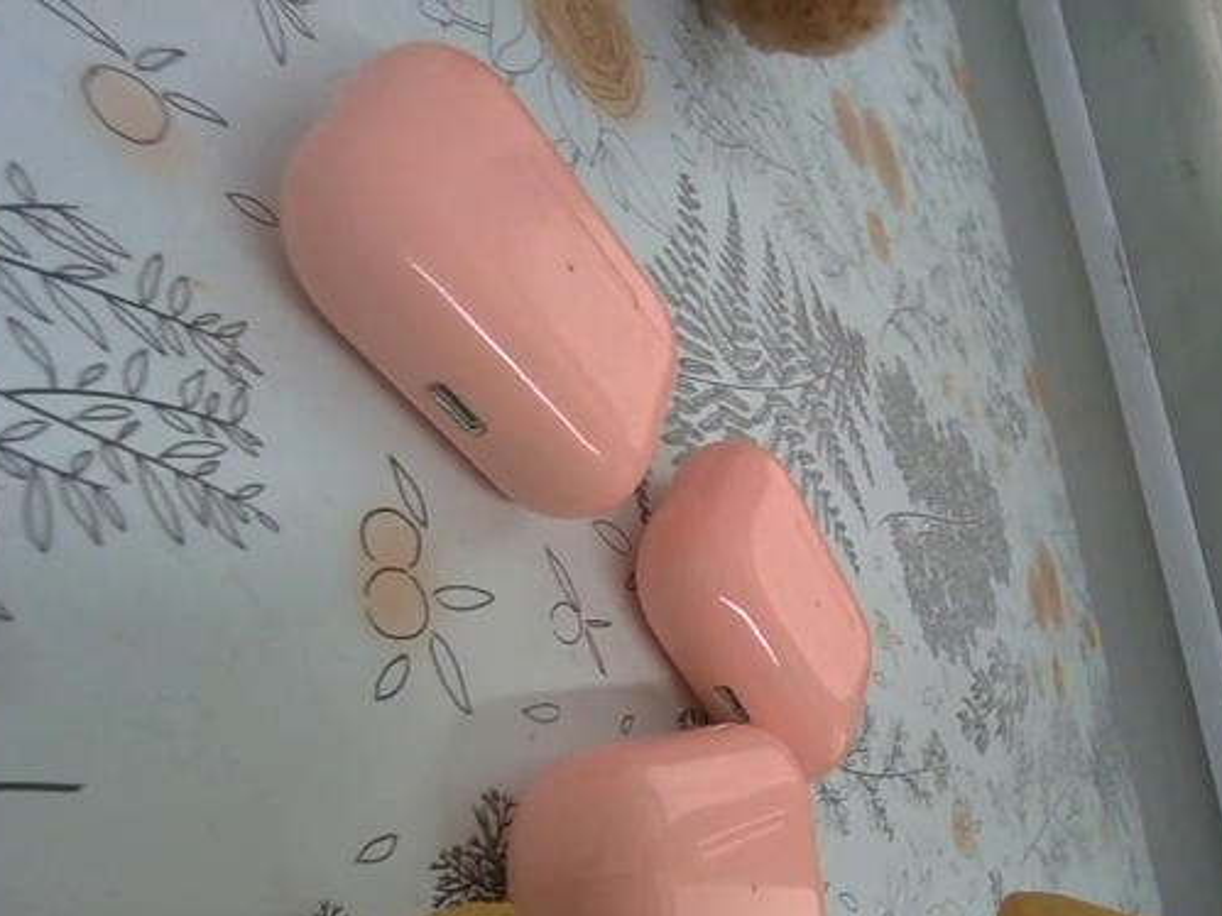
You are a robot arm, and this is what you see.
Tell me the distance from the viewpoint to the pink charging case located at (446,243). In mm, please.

About 108mm.

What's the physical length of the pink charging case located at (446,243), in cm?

About 5.6cm.

